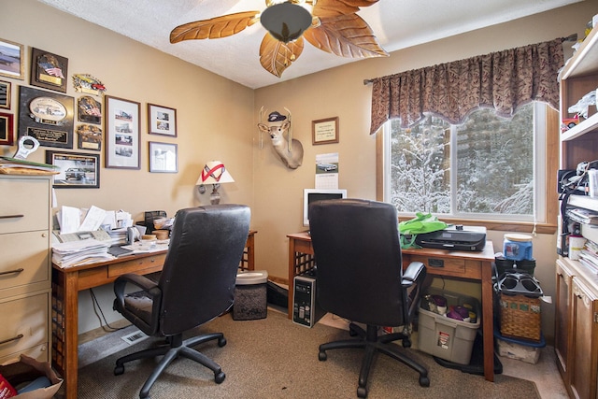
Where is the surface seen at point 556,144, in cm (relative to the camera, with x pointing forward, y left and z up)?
(202, -185, 40)

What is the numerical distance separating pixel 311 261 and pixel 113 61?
8.02ft

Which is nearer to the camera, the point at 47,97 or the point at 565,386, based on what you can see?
the point at 565,386

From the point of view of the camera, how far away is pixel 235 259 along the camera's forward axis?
1772 millimetres

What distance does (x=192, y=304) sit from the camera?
159 cm

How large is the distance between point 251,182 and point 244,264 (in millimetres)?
1060

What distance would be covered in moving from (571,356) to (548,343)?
747 millimetres

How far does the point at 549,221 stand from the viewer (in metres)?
2.04

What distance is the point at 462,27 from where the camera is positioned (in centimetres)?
225

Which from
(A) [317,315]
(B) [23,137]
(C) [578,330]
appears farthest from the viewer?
(A) [317,315]

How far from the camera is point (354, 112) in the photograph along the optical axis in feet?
9.41

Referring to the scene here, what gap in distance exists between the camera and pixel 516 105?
208cm

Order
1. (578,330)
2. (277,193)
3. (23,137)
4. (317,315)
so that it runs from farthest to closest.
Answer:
1. (277,193)
2. (317,315)
3. (23,137)
4. (578,330)

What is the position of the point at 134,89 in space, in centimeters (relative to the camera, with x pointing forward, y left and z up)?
(242, 142, 95)

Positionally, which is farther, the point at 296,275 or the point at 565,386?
the point at 296,275

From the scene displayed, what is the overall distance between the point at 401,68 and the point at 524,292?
202 centimetres

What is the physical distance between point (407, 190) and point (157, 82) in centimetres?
253

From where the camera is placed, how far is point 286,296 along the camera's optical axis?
8.89 feet

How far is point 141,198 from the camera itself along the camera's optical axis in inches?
98.3

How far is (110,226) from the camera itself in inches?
85.5

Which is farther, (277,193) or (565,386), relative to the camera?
(277,193)

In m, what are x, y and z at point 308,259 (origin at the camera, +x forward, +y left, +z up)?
(2.80, -0.10, -0.59)

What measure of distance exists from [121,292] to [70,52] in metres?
1.78
